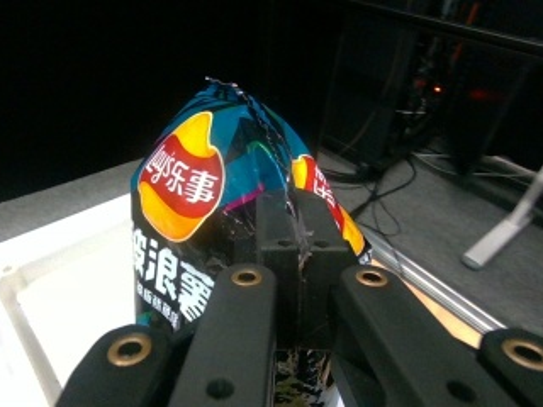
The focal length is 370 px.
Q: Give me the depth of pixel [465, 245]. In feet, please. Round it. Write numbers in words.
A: Five feet
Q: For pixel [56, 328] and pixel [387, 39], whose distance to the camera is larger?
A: Pixel [387, 39]
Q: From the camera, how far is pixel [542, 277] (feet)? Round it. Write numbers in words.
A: Five feet
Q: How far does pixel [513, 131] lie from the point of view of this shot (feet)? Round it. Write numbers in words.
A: Six feet
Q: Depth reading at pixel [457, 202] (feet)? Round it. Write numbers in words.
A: Six feet
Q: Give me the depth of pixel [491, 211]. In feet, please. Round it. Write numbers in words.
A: Five feet
